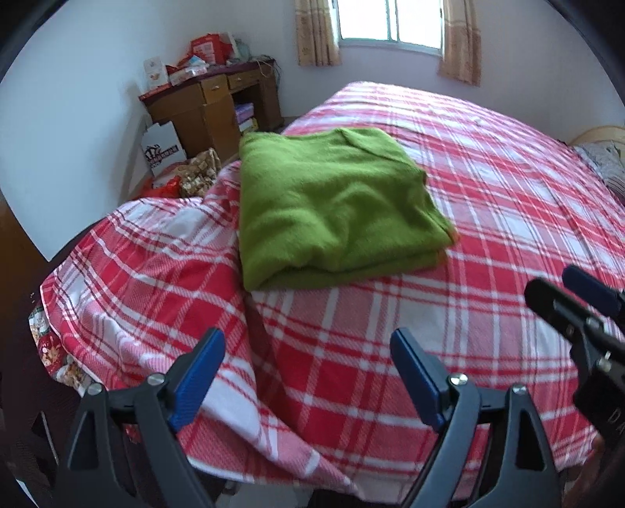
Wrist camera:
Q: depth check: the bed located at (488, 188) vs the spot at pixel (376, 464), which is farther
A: The bed located at (488, 188).
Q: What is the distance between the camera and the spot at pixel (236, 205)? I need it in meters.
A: 0.254 meters.
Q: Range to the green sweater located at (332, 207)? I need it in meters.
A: 0.215 meters.
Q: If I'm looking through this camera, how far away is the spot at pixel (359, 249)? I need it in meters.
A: 0.206 meters.
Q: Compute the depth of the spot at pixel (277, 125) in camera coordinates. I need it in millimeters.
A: 1901 millimeters.
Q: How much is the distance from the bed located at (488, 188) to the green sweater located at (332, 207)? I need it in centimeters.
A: 29.9 centimeters.
